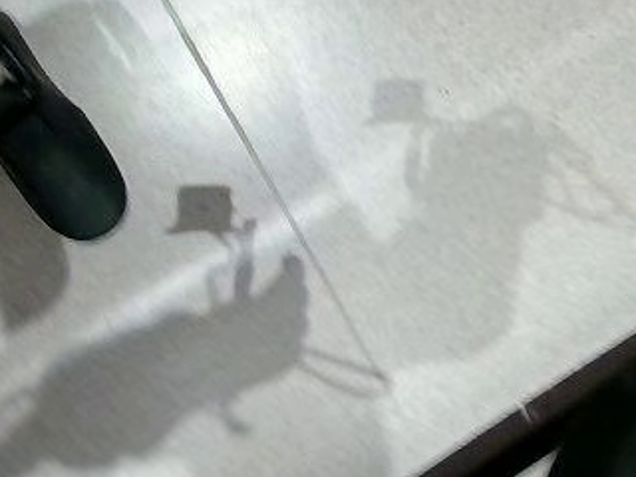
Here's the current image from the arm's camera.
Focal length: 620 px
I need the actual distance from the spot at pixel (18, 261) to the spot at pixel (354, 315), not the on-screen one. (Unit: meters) Approximately 0.150 m.
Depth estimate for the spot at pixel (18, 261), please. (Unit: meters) Approximately 0.273 m.
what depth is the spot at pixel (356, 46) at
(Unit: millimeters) Approximately 279 mm.
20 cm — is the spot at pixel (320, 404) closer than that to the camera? Nope.
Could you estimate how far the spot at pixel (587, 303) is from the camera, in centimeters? Approximately 30.2 cm.
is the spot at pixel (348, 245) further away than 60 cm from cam Nope.
